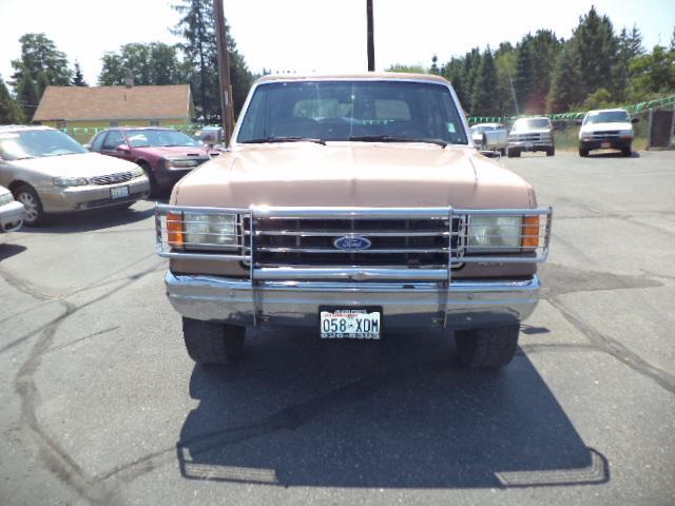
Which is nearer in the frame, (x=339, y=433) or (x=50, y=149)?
(x=339, y=433)

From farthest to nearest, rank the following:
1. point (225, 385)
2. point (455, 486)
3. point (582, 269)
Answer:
point (582, 269) > point (225, 385) > point (455, 486)

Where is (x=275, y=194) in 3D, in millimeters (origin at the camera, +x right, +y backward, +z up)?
(-316, -2664, 300)

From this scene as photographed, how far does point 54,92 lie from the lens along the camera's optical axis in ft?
180

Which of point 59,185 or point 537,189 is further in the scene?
point 537,189

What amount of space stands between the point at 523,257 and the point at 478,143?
6.96 feet

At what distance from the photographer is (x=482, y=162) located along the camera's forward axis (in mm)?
3283

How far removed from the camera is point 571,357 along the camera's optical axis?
360 cm

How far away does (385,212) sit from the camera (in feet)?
8.36

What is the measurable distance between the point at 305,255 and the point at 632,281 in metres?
4.01

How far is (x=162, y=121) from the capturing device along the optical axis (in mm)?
54000

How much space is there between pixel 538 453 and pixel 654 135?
983 inches

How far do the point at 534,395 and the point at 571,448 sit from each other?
1.71 feet

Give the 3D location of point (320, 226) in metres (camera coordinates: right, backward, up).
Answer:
(-0.09, -2.65, 0.14)

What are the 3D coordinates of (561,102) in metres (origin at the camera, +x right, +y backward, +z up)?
(32.21, -74.69, 21.60)

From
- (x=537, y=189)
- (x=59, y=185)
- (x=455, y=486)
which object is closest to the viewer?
(x=455, y=486)

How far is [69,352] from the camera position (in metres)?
3.80

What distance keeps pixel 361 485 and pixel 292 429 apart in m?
0.56

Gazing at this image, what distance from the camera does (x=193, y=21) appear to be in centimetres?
5903

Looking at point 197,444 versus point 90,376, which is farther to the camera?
point 90,376

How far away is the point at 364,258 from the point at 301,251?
332 mm

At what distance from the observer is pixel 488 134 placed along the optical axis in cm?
451

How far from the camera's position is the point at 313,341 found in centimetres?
395
